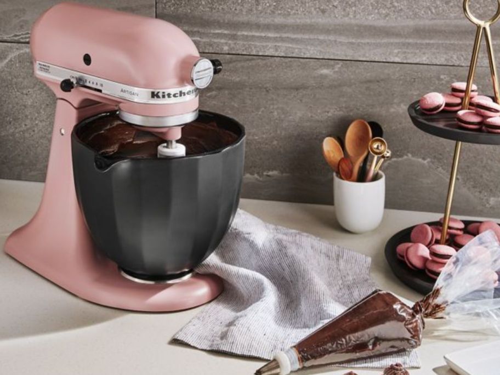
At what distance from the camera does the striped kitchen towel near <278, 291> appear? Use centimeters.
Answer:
About 170 centimeters from the camera.
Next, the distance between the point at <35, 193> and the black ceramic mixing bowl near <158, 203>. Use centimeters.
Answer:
Around 47 centimeters.
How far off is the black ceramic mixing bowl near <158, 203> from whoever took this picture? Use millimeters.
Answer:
Its depth is about 1582 millimeters.
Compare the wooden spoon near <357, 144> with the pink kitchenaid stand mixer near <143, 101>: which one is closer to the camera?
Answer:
the pink kitchenaid stand mixer
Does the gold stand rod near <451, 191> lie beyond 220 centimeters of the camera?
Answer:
No
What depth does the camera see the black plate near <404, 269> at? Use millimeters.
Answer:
I'd estimate 1742 millimeters.
